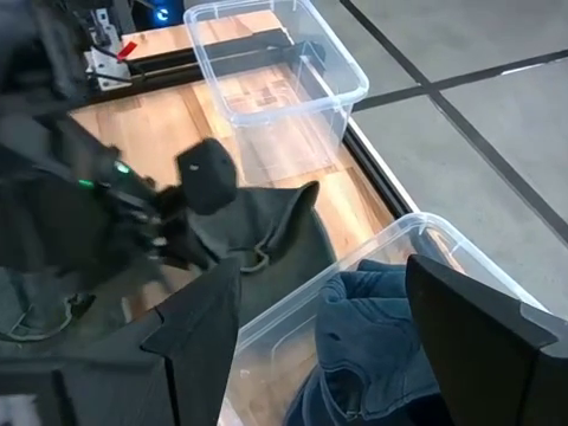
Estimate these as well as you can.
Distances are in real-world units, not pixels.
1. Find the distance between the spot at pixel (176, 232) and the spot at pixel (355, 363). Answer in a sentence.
That's roughly 18 cm.
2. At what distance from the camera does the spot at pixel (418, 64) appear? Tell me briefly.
219 cm or so.
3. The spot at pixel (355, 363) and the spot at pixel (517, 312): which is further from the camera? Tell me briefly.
The spot at pixel (355, 363), by depth.
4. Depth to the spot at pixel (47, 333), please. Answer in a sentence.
Its depth is about 41 cm.
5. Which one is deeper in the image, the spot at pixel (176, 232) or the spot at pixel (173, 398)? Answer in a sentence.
The spot at pixel (176, 232) is the farther one.
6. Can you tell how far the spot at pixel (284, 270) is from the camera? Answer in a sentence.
I'd estimate 45 cm.
